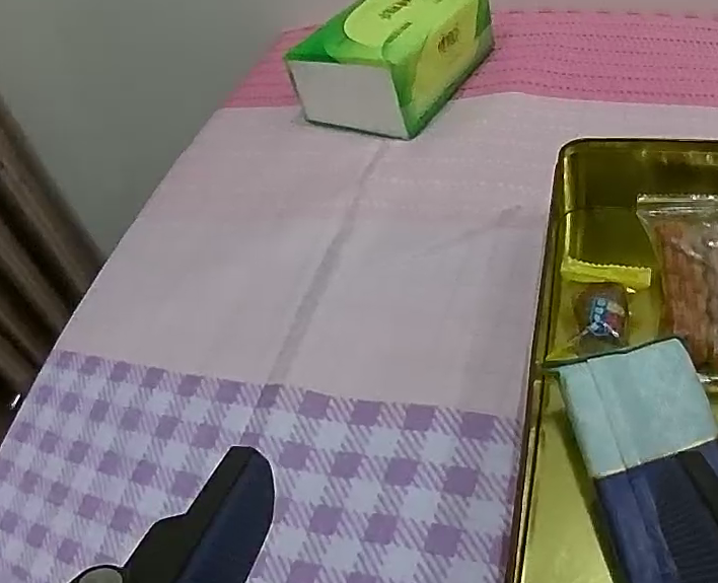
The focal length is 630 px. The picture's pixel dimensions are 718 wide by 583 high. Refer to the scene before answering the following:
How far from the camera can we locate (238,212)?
404 millimetres

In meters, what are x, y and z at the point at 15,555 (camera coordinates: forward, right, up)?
(0.275, -0.189, -0.137)

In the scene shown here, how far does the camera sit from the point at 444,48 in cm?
40.7

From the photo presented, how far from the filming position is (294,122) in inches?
18.24

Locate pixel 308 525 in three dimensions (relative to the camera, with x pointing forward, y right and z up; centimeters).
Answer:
(25.0, -2.3, -9.8)

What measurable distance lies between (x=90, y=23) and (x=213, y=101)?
0.638 feet

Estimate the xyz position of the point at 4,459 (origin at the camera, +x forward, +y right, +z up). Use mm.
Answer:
(319, -214, -97)

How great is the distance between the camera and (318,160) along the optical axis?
0.42 metres

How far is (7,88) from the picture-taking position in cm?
80.8

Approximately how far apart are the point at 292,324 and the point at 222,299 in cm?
5.2

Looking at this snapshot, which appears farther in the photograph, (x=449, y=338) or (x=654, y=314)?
(x=449, y=338)

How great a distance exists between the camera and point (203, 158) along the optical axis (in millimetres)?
465

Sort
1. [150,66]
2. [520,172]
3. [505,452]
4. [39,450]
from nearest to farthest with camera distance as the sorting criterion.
1. [505,452]
2. [39,450]
3. [520,172]
4. [150,66]

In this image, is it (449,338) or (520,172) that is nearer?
(449,338)

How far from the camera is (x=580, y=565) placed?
0.20 metres

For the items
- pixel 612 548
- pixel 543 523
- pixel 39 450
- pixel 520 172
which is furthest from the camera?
pixel 520 172

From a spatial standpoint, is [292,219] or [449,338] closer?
[449,338]

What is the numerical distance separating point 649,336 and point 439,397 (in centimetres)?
9.8

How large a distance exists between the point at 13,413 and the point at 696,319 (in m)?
1.02

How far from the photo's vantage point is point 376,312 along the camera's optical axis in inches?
12.45

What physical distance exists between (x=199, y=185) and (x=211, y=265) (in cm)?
9.3

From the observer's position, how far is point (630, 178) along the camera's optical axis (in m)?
0.29

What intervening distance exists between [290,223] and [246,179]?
6.9 cm
